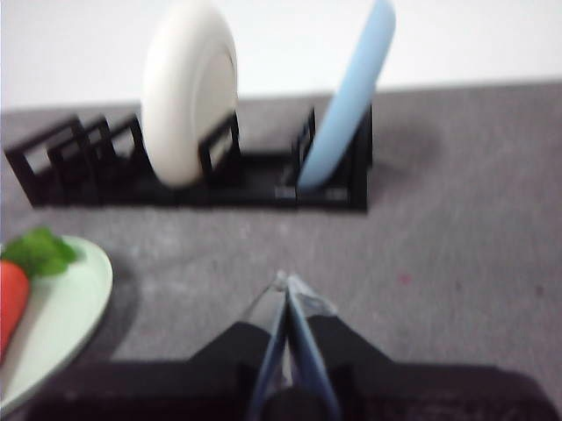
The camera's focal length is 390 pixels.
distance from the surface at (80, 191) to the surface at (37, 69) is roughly 56 centimeters
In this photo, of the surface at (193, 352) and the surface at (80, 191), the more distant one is the surface at (80, 191).
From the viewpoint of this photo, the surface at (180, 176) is 40 centimeters away.
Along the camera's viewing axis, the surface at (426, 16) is 65 centimeters out.
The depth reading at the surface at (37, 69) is 84 centimeters.
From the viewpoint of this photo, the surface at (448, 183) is 41 centimeters away.
